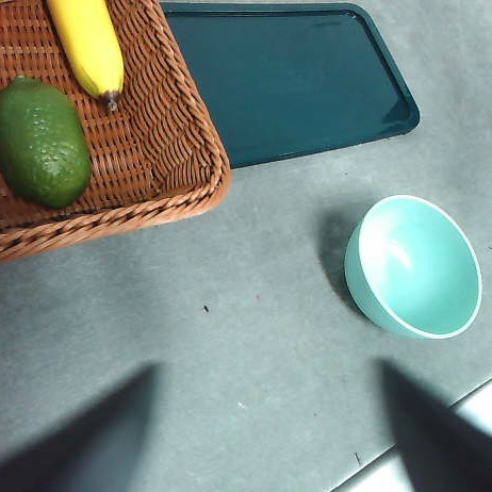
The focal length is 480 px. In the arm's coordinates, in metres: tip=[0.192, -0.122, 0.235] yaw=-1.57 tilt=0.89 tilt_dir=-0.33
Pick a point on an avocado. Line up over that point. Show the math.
Avocado: pixel (39, 142)
Spot straight below the gripper: (140, 450)
Offset right in the image ~ -0.088 m
Offset up in the image ~ 0.159 m
Image right, in the arm's axes = (cos(yaw), sin(yaw)) = (cos(-1.57), sin(-1.57)) = (0.001, -1.000)
Image up, in the arm's axes = (-sin(yaw), cos(yaw)) = (1.000, 0.001)
Move = offset right * image right + offset up * image up = -0.088 * (0.001, -1.000) + 0.159 * (1.000, 0.001) = (0.159, 0.088) m
Goal = tip + move = (0.192, -0.122) + (0.159, 0.088) = (0.351, -0.034) m
Length of the move = sqrt(0.159**2 + 0.088**2) = 0.182 m
Already lined up (within 0.02 m)? 0.182 >= 0.02, so no
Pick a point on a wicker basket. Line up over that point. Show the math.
Wicker basket: pixel (178, 203)
Spot straight below the gripper: (140, 450)
Offset right in the image ~ -0.003 m
Offset up in the image ~ 0.141 m
Image right, in the arm's axes = (cos(yaw), sin(yaw)) = (cos(-1.57), sin(-1.57)) = (0.001, -1.000)
Image up, in the arm's axes = (-sin(yaw), cos(yaw)) = (1.000, 0.001)
Move = offset right * image right + offset up * image up = -0.003 * (0.001, -1.000) + 0.141 * (1.000, 0.001) = (0.141, 0.003) m
Goal = tip + move = (0.192, -0.122) + (0.141, 0.003) = (0.333, -0.119) m
Length of the move = sqrt(0.141**2 + 0.003**2) = 0.141 m
Already lined up (within 0.02 m)? 0.141 >= 0.02, so no
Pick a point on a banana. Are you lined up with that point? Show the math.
Banana: pixel (87, 45)
Spot straight below the gripper: (140, 450)
Offset right in the image ~ -0.076 m
Offset up in the image ~ 0.253 m
Image right, in the arm's axes = (cos(yaw), sin(yaw)) = (cos(-1.57), sin(-1.57)) = (0.001, -1.000)
Image up, in the arm's axes = (-sin(yaw), cos(yaw)) = (1.000, 0.001)
Move = offset right * image right + offset up * image up = -0.076 * (0.001, -1.000) + 0.253 * (1.000, 0.001) = (0.253, 0.076) m
Goal = tip + move = (0.192, -0.122) + (0.253, 0.076) = (0.445, -0.046) m
Length of the move = sqrt(0.253**2 + 0.076**2) = 0.264 m
Lined up (within 0.02 m)? 0.264 >= 0.02, so no
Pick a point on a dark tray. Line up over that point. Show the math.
Dark tray: pixel (289, 80)
Spot straight below the gripper: (140, 450)
Offset right in the image ~ 0.099 m
Offset up in the image ~ 0.336 m
Image right, in the arm's axes = (cos(yaw), sin(yaw)) = (cos(-1.57), sin(-1.57)) = (0.001, -1.000)
Image up, in the arm's axes = (-sin(yaw), cos(yaw)) = (1.000, 0.001)
Move = offset right * image right + offset up * image up = 0.099 * (0.001, -1.000) + 0.336 * (1.000, 0.001) = (0.336, -0.099) m
Goal = tip + move = (0.192, -0.122) + (0.336, -0.099) = (0.528, -0.221) m
Length of the move = sqrt(0.336**2 + (-0.099)**2) = 0.350 m
Already lined up (within 0.02 m)? 0.350 >= 0.02, so no
